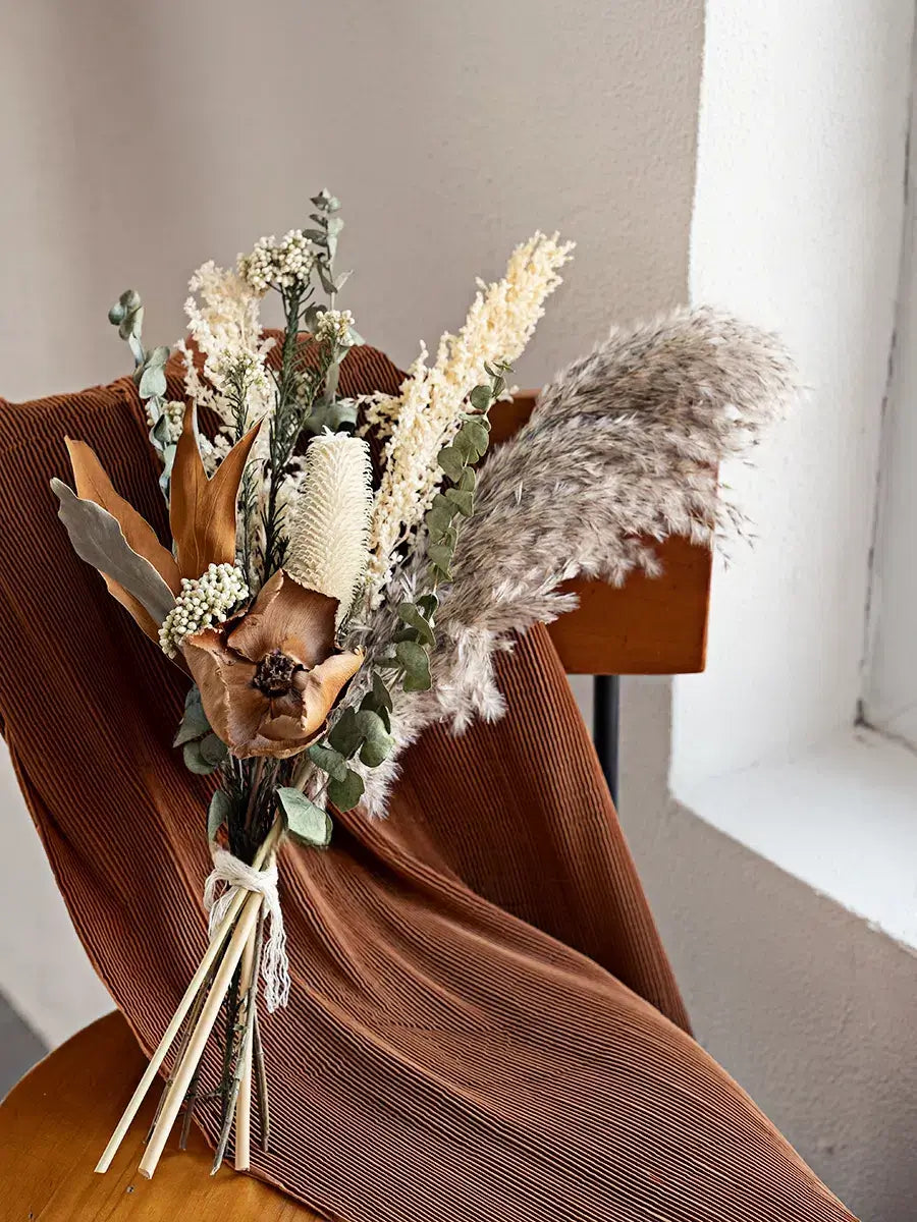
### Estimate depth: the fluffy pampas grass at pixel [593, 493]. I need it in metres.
approx. 0.973 m

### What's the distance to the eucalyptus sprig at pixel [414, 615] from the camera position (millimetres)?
approx. 884 mm

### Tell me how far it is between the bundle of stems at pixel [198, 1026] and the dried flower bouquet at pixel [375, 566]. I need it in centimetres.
approx. 24.9 cm

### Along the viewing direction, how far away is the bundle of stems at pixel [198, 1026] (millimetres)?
approx. 905 mm

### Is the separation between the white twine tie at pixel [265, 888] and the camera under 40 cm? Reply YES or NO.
NO

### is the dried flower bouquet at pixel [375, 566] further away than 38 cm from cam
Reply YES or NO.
YES

